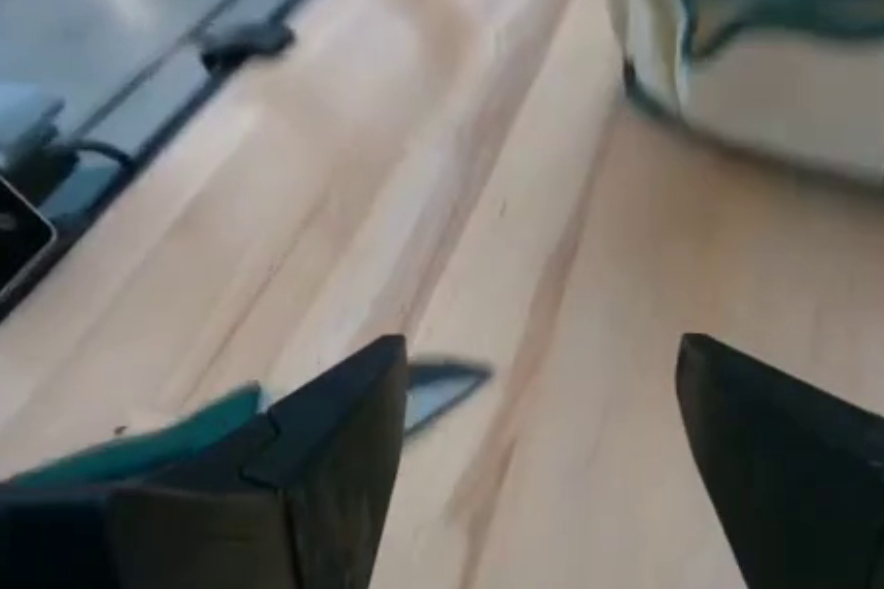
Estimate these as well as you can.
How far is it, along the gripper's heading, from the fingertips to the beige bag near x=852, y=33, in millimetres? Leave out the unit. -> 102
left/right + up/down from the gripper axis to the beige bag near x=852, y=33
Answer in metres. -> 0.100 right, 0.051 up
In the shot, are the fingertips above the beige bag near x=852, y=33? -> no
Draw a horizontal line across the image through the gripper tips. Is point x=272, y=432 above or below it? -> below
